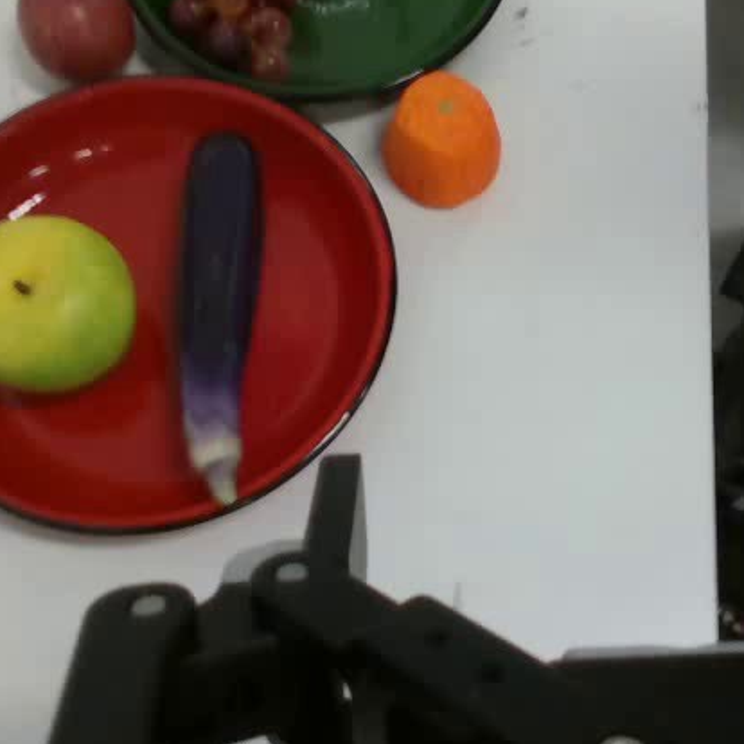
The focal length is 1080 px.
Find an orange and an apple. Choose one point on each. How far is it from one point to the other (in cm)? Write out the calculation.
Orange: at (441, 137), depth ≈ 54.5 cm
Apple: at (38, 302), depth ≈ 48.6 cm
Gap in the image plane ≈ 19.9 cm
Depth gap = 54.5 - 48.6 = 5.9 cm
Total distance = √(gap in the image plane² + depth gap²) = √(19.9² + 5.9²) = 20.8 cm
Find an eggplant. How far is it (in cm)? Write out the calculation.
Pixel: (218, 306)
Opposite edges: (208, 488), (227, 133)
Size in the image = √((227 - 208)² + (488 - 133)²) = 356 px
True size ≈ 18.3 cm
Depth = focal length × true size / size in the image = 1080 × 18.3 / 356 = 55.5 cm
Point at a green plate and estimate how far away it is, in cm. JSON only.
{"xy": [425, 2], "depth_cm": 62.9}
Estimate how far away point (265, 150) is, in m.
0.58
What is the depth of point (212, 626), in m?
0.13
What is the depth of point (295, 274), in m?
0.56
